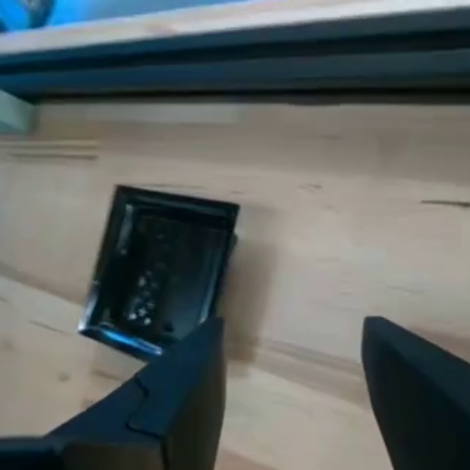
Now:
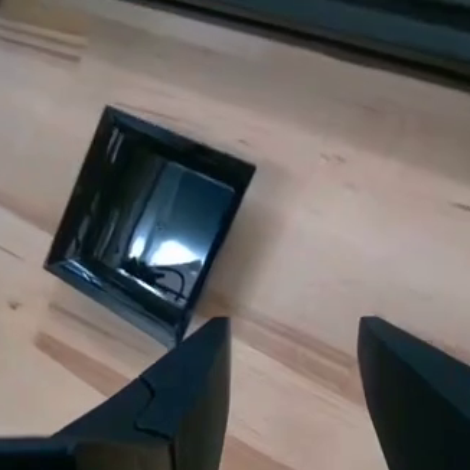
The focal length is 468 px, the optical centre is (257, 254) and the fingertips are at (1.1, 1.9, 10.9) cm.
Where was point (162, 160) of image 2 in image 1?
[168, 220]
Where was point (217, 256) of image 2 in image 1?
[222, 290]
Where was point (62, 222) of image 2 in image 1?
[89, 291]
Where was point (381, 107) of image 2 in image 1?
[348, 135]
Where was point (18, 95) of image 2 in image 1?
[52, 197]
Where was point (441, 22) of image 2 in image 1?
[374, 50]
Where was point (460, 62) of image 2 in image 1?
[401, 79]
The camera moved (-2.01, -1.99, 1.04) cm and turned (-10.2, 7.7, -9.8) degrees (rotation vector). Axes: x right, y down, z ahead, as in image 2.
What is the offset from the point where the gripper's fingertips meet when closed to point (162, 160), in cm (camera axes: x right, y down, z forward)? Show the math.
Match in image 1: (168, 220)
Lens distortion: small
Without the rotation = (168, 220) rotated by (10.2, -7.7, 9.8) degrees = (112, 110)
Parallax in x = 112 − 162 = -50 px
Pixels from centre = 112 − 257 = -145 px
Depth = (focal length × move right − pixels from centre × move ahead) ÷ parallax = (468 × (-2.01) − (-145) × 1.04) ÷ (-50) = (-940.68 − (-150.8)) ÷ (-50) = -789.88 ÷ (-50) = 15.8 cm
Right of the camera = (x − centre x) × depth ÷ focal length = (162 − 257) × 15.8 ÷ 468 = -3.2 cm
Down from the camera = (y − centre y) × depth ÷ focal length = (160 − 254) × 15.8 ÷ 468 = -3.2 cm
Offset = (right, down, depth) − fingertips = (-3.2, -3.2, 15.8) − (1.1, 1.9, 10.9) = (-4.3, -5.1, 4.9) cm
Between the fingers? no
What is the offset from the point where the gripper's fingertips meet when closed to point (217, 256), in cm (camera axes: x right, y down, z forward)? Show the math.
Match in image 1: (222, 290)
Lens distortion: small
Without the rotation = (222, 290) rotated by (10.2, -7.7, 9.8) degrees = (159, 194)
Parallax in y = 194 − 256 = -62 px
Pixels from centre = 194 − 254 = -60 px
Depth = (focal length × move down − pixels from centre × move ahead) ÷ parallax = (468 × (-1.99) − (-60) × 1.04) ÷ (-62) = (-931.32 − (-62.4)) ÷ (-62) = -868.92 ÷ (-62) = 14.0 cm
Right of the camera = (x − centre x) × depth ÷ focal length = (217 − 257) × 14.0 ÷ 468 = -1.2 cm
Down from the camera = (y − centre y) × depth ÷ focal length = (256 − 254) × 14.0 ÷ 468 = 0.1 cm
Offset = (right, down, depth) − fingertips = (-1.2, 0.1, 14.0) − (1.1, 1.9, 10.9) = (-2.3, -1.8, 3.1) cm
Between the fingers? no
